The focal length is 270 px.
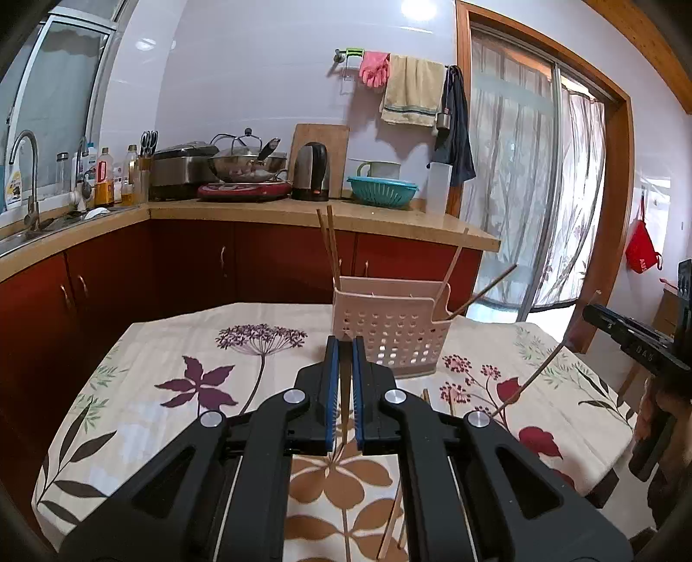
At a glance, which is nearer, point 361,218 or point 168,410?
point 168,410

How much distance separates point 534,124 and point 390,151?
1015 mm

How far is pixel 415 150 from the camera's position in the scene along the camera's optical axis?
43.76 inches

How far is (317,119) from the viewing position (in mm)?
1091

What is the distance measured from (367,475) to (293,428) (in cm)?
24.6

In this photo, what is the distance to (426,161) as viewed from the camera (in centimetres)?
112.6

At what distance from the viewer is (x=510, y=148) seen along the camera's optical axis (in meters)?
1.205

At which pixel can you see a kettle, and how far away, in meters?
(312, 171), 0.917 meters

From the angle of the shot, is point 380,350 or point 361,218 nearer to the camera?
point 380,350

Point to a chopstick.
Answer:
(344, 402)

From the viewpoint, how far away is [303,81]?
3.344 feet

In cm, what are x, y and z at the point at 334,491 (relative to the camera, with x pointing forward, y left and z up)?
(21.5, 1.1, -22.3)

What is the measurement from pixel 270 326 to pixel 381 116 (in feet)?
3.290

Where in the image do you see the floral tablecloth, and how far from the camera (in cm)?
(151, 389), 29.4 cm

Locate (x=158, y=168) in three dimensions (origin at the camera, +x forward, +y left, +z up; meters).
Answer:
(0.803, 0.744, 0.442)

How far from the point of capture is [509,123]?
3.785 feet

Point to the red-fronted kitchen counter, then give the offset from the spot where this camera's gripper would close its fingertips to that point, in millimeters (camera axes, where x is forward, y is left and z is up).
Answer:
[389, 220], offset (560, -116, 190)

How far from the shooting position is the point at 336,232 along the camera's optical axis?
0.714 meters

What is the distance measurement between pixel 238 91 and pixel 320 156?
2.340 feet

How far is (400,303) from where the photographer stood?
1.146 ft

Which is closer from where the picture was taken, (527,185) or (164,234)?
(164,234)
